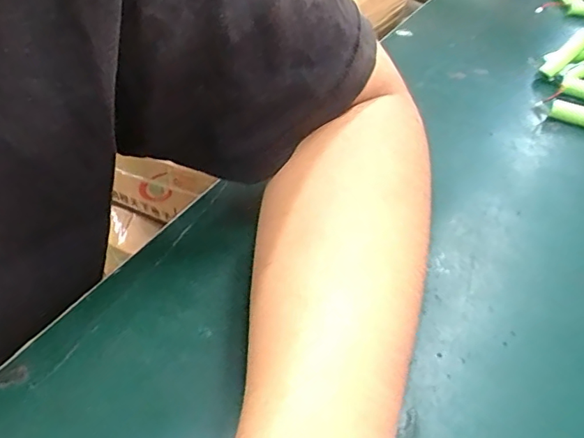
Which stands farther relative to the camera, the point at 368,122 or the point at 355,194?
the point at 368,122

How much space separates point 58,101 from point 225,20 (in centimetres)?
7.5

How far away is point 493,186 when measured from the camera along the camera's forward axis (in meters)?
0.359

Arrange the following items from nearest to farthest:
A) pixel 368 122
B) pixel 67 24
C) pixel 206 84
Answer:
pixel 67 24
pixel 206 84
pixel 368 122

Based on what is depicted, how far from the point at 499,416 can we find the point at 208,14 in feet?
0.705

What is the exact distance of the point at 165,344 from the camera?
0.242 m

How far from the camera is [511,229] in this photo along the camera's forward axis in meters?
0.331

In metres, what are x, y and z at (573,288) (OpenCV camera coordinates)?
(0.155, 0.038, 0.294)

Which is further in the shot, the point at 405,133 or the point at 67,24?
the point at 405,133

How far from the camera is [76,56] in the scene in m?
0.193

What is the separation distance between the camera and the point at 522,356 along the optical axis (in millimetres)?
263

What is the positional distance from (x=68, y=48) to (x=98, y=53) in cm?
1.1

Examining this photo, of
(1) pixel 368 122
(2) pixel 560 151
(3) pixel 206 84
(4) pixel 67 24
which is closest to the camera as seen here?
(4) pixel 67 24

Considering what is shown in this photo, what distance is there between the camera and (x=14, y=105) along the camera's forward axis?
0.642ft

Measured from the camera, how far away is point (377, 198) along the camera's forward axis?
0.236 m

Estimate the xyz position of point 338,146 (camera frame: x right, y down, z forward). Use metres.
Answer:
(0.022, -0.035, 0.251)

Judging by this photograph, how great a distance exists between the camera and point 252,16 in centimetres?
21.4

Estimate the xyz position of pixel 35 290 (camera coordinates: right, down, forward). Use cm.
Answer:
(-13.5, 3.8, 26.5)

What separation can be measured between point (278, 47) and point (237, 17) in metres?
0.023

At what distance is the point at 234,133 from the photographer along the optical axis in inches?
9.61

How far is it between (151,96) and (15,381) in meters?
0.141

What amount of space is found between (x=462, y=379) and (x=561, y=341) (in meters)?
0.060

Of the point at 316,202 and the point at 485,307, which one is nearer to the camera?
the point at 316,202
